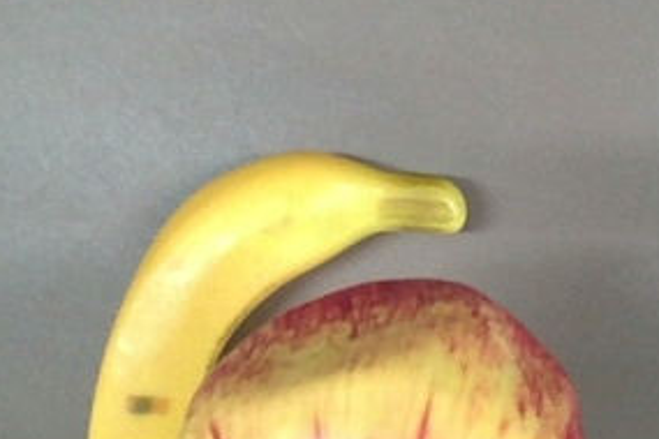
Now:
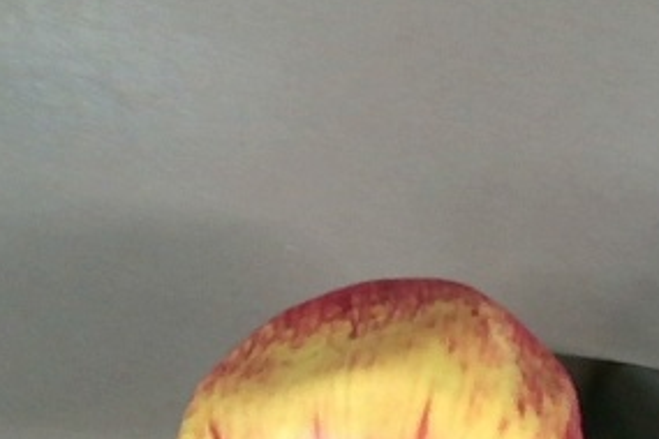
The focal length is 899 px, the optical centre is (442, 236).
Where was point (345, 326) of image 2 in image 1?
moved
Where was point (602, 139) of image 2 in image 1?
out of view
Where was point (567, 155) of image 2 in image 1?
out of view
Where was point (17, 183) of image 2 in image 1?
hidden
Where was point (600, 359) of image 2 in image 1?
out of view
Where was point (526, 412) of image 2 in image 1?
moved
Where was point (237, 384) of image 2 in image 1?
moved
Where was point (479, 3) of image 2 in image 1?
out of view
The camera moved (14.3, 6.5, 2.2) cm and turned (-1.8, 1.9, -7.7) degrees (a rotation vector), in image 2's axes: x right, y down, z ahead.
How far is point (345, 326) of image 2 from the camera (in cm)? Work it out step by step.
In image 1: it moved, so can't triangulate
Depth ≈ 13.6 cm
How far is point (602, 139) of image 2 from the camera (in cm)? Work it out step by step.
In image 1: out of view, so can't triangulate
Depth ≈ 27.8 cm
